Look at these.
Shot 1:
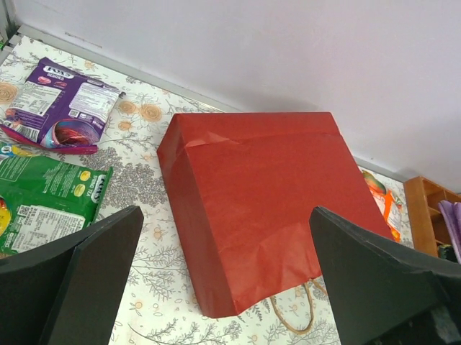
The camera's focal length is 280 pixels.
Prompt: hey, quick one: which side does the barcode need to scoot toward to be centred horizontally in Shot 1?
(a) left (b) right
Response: (b) right

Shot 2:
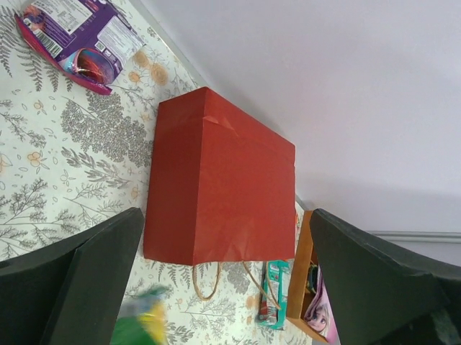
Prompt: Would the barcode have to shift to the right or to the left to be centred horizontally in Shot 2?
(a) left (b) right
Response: (b) right

